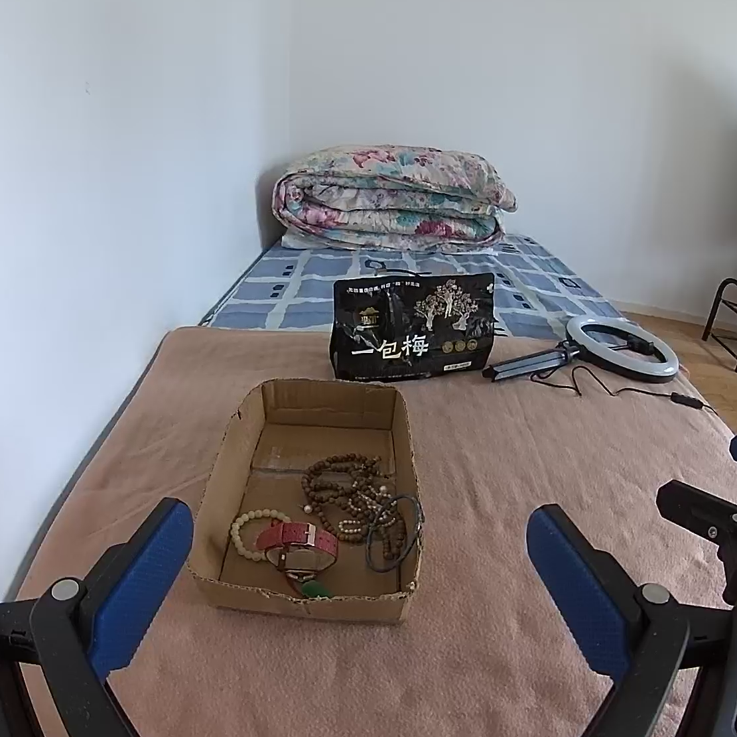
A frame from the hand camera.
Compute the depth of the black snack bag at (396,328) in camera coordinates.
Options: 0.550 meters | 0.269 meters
0.550 meters
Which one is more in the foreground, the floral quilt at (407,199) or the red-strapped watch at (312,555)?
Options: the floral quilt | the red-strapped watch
the red-strapped watch
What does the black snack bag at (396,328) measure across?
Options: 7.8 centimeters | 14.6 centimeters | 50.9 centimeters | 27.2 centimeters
14.6 centimeters
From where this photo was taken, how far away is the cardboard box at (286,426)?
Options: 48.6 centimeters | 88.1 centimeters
48.6 centimeters
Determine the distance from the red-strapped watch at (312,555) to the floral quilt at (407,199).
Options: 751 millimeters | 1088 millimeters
1088 millimeters
